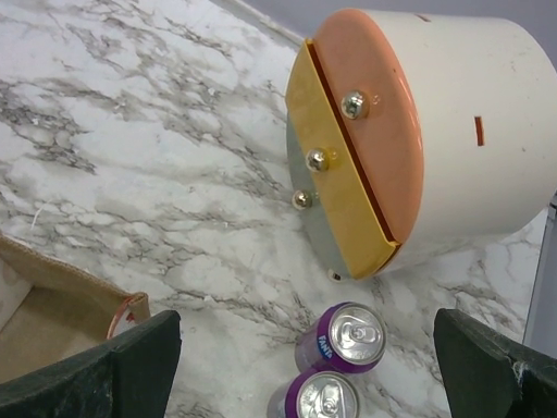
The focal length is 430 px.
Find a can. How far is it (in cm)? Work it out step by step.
Position in the image: (345, 342)
Endpoints: (339, 371), (342, 303)
Apparent size = √((342 - 339)² + (371 - 303)²) = 68 px
Physical size ≈ 5.9 cm
Distance = focal length · physical size / apparent size = 430 · 5.9 / 68 = 37.3 cm
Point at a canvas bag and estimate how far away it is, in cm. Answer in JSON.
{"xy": [46, 310], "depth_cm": 40.5}
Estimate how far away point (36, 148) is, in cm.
46.3
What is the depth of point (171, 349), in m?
0.139
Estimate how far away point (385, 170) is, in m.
0.332
